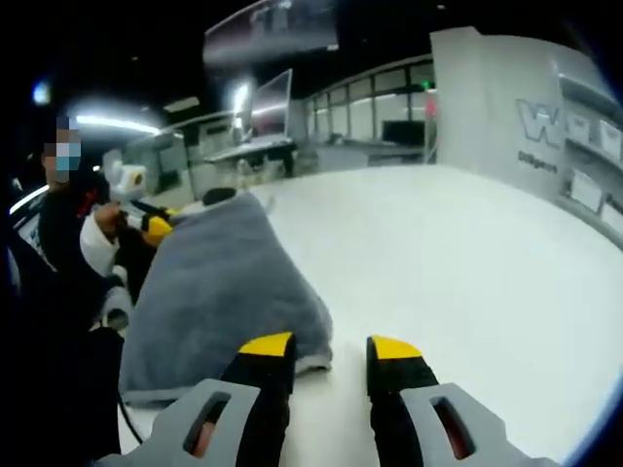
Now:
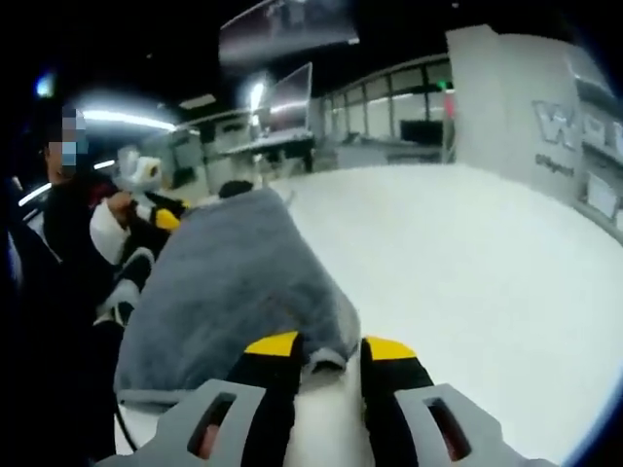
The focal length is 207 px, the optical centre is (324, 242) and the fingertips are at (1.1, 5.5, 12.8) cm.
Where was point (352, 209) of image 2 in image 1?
[329, 213]
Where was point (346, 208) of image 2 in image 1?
[322, 212]
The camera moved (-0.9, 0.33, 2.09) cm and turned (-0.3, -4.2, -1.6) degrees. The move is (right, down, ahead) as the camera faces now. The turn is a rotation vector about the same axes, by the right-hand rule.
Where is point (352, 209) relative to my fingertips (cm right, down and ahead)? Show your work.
Same point in image 1: (329, 213)
Lens distortion: small
Corrected for the turn = (329, 213) rotated by (0.3, 4.2, 1.6) degrees = (345, 212)
Parallax in x = 345 − 352 = -7 px, too small to triangulate
Depth ≈ 34.8 cm
Right of the camera ≈ 4.9 cm
Down from the camera ≈ -5.6 cm
Offset = (right, down, depth) − fingertips = (4.9, -5.6, 34.8) − (1.1, 5.5, 12.8) = (3.8, -11.1, 22.0) cm
Would closing now pinch that exact spot? no
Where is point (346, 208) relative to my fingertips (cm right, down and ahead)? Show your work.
Same point in image 1: (322, 212)
Lens distortion: small
Corrected for the turn = (322, 212) rotated by (0.3, 4.2, 1.6) degrees = (338, 211)
Parallax in x = 338 − 346 = -8 px, too small to triangulate
Depth ≈ 35.4 cm
Right of the camera = (x − centre x) × depth / focal length = (346 − 324) × 35.4 / 207 = 3.8 cm
Down from the camera = (y − centre y) × depth / focal length = (208 − 242) × 35.4 / 207 = -5.8 cm
Offset = (right, down, depth) − fingertips = (3.8, -5.8, 35.4) − (1.1, 5.5, 12.8) = (2.7, -11.3, 22.6) cm
Would closing now pinch that exact spot? no
